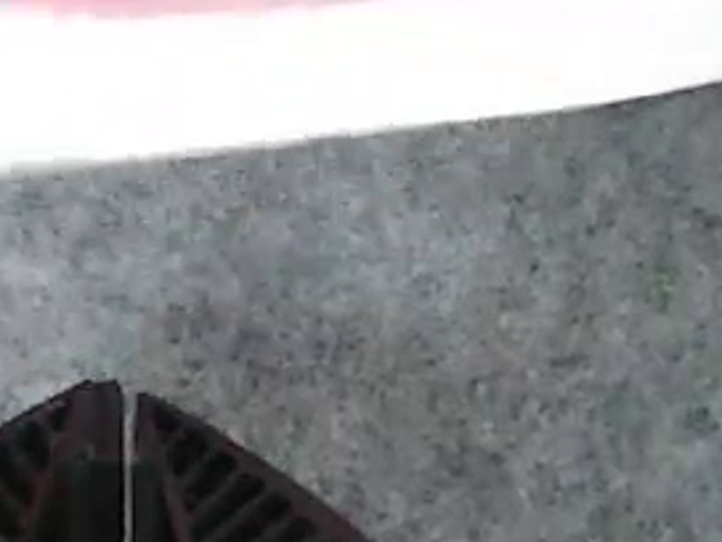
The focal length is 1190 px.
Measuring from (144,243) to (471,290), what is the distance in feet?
0.125

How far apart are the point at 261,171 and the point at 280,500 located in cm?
4.3

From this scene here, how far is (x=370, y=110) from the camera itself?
14.0cm

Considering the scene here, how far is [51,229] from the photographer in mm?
137

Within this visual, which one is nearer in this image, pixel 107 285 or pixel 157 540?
pixel 157 540

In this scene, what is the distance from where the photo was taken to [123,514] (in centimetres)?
12.3

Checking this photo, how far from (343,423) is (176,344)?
0.83 inches

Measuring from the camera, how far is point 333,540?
10.6 centimetres

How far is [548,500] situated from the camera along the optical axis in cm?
14.0

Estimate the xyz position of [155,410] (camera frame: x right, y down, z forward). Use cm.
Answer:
(-2.2, 1.5, 12.9)

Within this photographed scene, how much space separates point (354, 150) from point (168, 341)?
0.102 feet

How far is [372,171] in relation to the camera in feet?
0.460

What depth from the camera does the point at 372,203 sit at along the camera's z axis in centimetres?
14.0

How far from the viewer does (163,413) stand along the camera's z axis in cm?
12.8

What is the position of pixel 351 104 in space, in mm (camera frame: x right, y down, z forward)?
(-1, -19, 140)

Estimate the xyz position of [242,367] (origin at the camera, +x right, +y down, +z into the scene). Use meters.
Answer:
(-0.014, 0.011, 0.138)

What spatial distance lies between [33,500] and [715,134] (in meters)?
0.087

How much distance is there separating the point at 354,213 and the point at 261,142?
0.045 feet

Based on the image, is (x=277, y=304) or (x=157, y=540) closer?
(x=157, y=540)

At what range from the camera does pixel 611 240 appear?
0.467 feet

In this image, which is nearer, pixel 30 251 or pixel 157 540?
pixel 157 540
